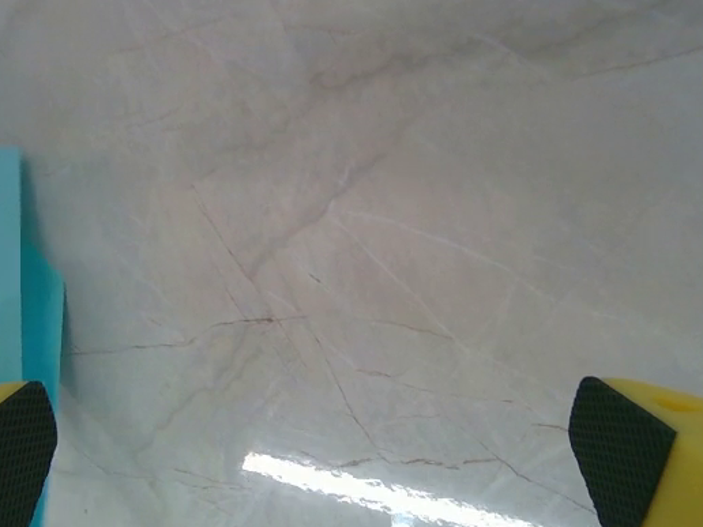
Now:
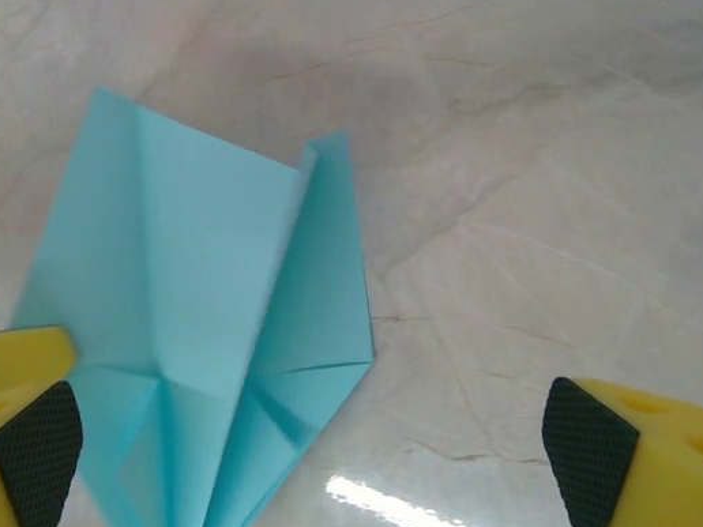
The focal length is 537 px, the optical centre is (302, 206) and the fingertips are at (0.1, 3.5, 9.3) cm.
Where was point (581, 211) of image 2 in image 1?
[453, 192]
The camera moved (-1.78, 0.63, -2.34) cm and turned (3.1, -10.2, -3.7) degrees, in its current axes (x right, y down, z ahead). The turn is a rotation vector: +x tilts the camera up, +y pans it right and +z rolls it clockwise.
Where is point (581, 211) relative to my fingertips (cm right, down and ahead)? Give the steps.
In image 1: (453, 192)
Lens distortion: small
Without the rotation = (453, 192) rotated by (-3.1, 10.2, 3.7) degrees = (563, 235)
Shift in y = 235 - 211 = 24 px
Pixels from centre = 235 - 206 = 29 px
Depth = (focal length × move down - pixels from centre × move ahead) / shift = (537 × 0.63 - 29 × (-2.34)) / 24 = (338.31 - (-67.86)) / 24 = 406.17 / 24 = 16.9 cm
Right of the camera = (x - centre x) × depth / focal length = (581 - 302) × 16.9 / 537 = 8.8 cm
Down from the camera = (y - centre y) × depth / focal length = (211 - 206) × 16.9 / 537 = 0.2 cm
From the fingertips = (right, down, depth) - fingertips = (8.8, 0.2, 16.9) - (0.1, 3.5, 9.3) = (8.7, -3.3, 7.6) cm
Is that point where the fingertips would close? no
